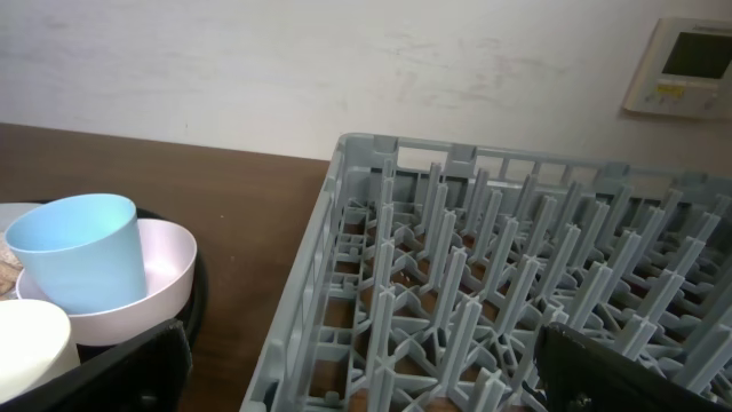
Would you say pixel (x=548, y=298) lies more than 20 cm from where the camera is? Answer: Yes
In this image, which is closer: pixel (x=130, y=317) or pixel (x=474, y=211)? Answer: Pixel (x=130, y=317)
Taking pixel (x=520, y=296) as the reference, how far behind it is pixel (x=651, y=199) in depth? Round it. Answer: 14 cm
